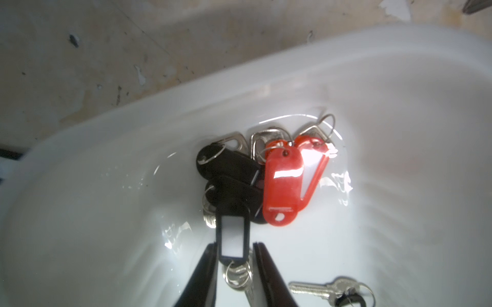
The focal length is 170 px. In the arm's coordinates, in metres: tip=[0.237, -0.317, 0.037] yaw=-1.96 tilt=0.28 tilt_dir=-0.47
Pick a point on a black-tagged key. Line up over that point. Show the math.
Black-tagged key: at (233, 212)
Where the gripper would land: (240, 249)
Offset right in the image ≈ -0.004 m
Offset up in the image ≈ 0.019 m
Image right, in the arm's axes = (cos(yaw), sin(yaw)) = (cos(-1.96), sin(-1.96)) = (-0.379, -0.925)
Image up, in the arm's axes = (-sin(yaw), cos(yaw)) = (0.925, -0.379)
Move = offset right * image right + offset up * image up = -0.004 * (-0.379, -0.925) + 0.019 * (0.925, -0.379) = (0.019, -0.004) m
Goal = tip + move = (0.237, -0.317) + (0.019, -0.004) = (0.256, -0.321) m
Length of the move = sqrt(0.019^2 + (-0.004)^2) = 0.019 m
Lined up before moving (within 0.02 m)? 0.019 < 0.02, so yes
